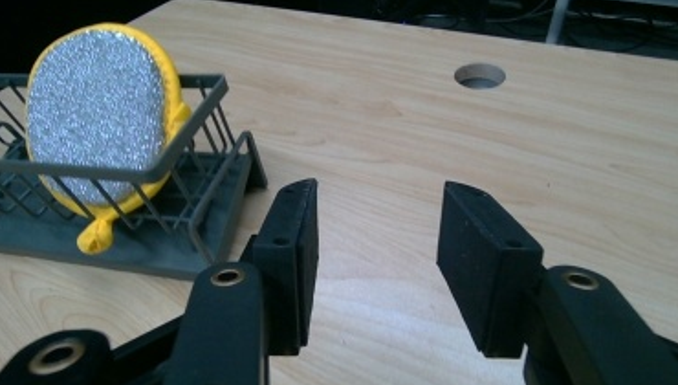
> Work out how far the surface at column 253, row 195 is from the camera's viewpoint. (Unit: cm) Answer in a sentence.
The distance from the camera to the surface at column 253, row 195 is 32.4 cm.
> how far away is the scrubber @ column 98, row 118 from the basket @ column 202, row 200
(Unit: cm) Answer in a sentence.
A straight line from the basket @ column 202, row 200 to the scrubber @ column 98, row 118 would be 8.3 cm long.
> Work out how far the scrubber @ column 98, row 118 is from the camera's viewpoint. (Unit: cm) Answer in a sentence.
Measured from the camera, the scrubber @ column 98, row 118 is 24.5 cm away.
> Let me know the depth of the surface at column 41, row 131. (Unit: cm) Answer in a sentence.
In this image, the depth of the surface at column 41, row 131 is roughly 25.5 cm.
> For this image, determine the depth of the basket @ column 202, row 200. (Unit: cm) Answer in a sentence.
The basket @ column 202, row 200 appears at a camera distance of 23.6 cm.
> Could you estimate how far the surface at column 114, row 279 is from the camera in cm? Answer in a sentence.
In this image, the depth of the surface at column 114, row 279 is roughly 28.4 cm.
> Please give distance of the surface at column 585, row 17 from the surface at column 114, row 279. (Unit: cm) Answer in a sentence.
The estimated distance from the surface at column 114, row 279 to the surface at column 585, row 17 is 202.5 cm.
